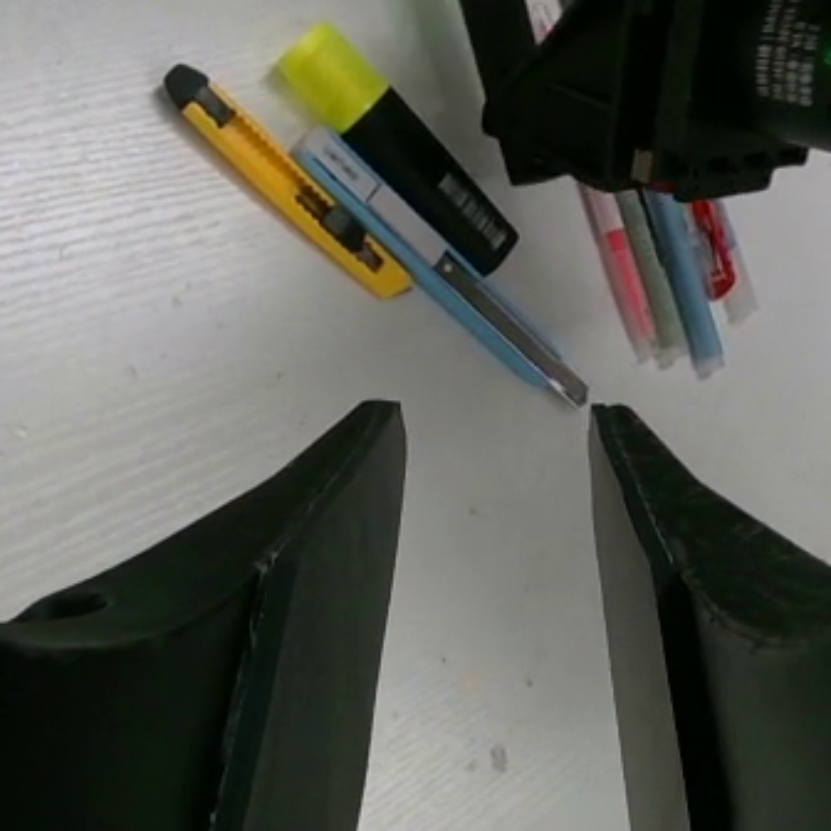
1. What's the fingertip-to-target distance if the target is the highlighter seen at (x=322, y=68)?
The highlighter seen at (x=322, y=68) is 0.21 metres away.
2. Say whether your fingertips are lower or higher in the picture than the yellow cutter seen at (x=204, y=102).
In the picture, the fingertips appear lower than the yellow cutter seen at (x=204, y=102).
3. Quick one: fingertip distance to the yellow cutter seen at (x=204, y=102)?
Roughly 0.20 metres.
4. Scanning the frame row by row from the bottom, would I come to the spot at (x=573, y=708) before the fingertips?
Yes.
